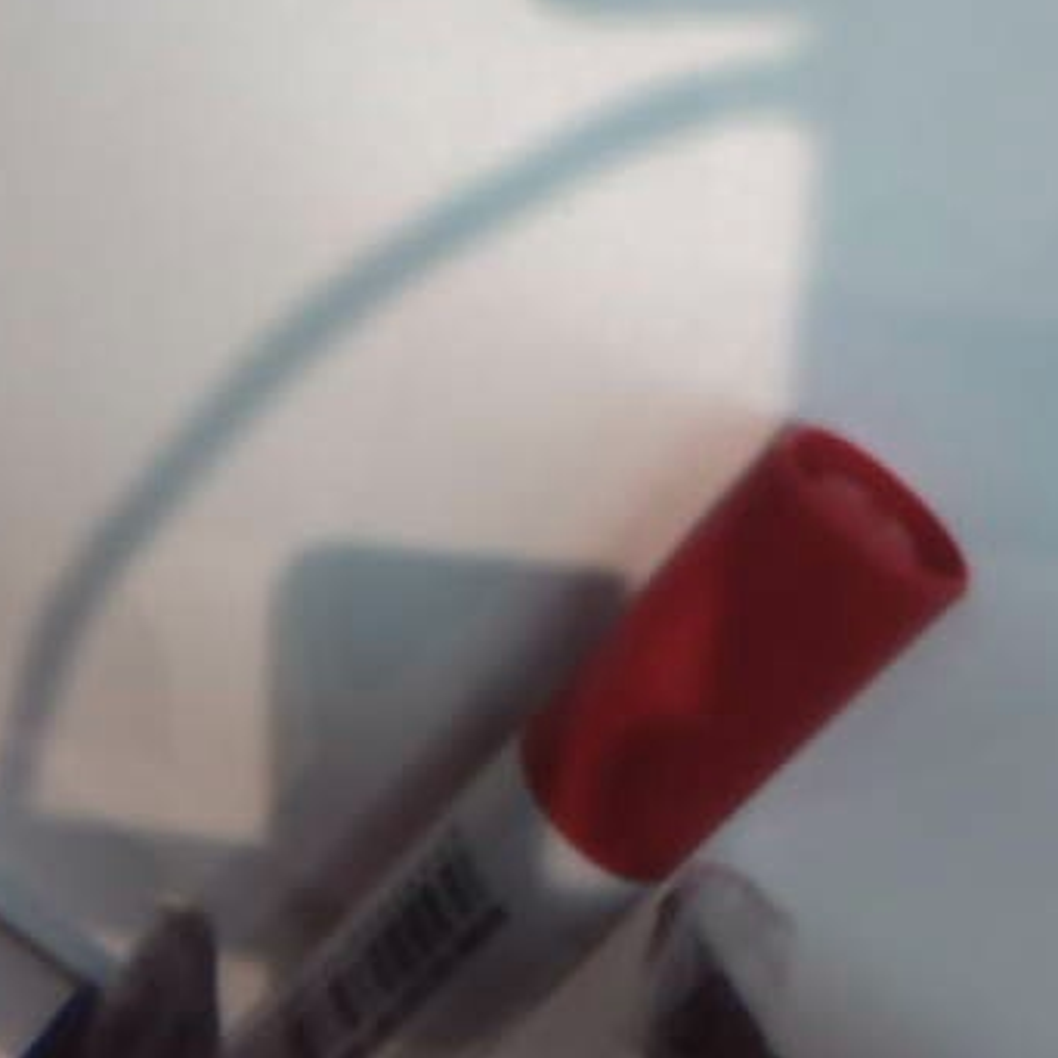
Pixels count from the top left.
the red cap at (821, 567) width estimate (centimeters) ... 1.4
the red cap at (821, 567) length (centimeters) ... 3.3
